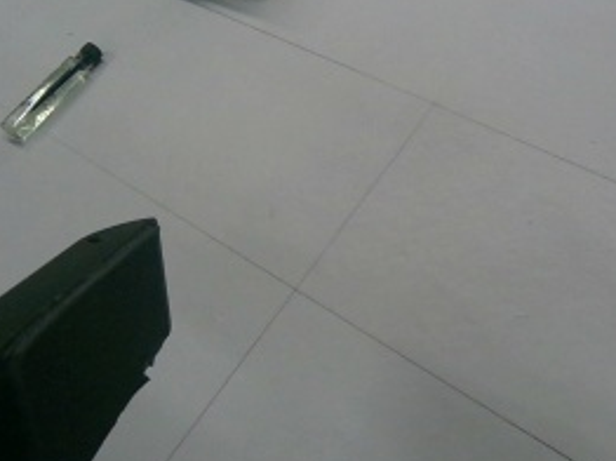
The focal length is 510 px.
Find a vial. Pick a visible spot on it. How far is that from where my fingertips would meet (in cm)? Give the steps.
Where the fingertips would meet: pixel (408, 241), depth ≈ 11.2 cm
Vial: pixel (50, 95), depth ≈ 21.6 cm
Forward = object depth - fingertip depth = 21.6 - 11.2 = 10.4 cm
Right of the fingertips ≈ -14.4 cm
Down from the fingertips ≈ -5.6 cm
Distance = √(forward² + right² + down²) = √(10.4² + (-14.4)² + (-5.6)²) = 18.6 cm
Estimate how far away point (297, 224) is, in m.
0.183
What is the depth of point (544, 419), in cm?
14.7
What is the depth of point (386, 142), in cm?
19.9
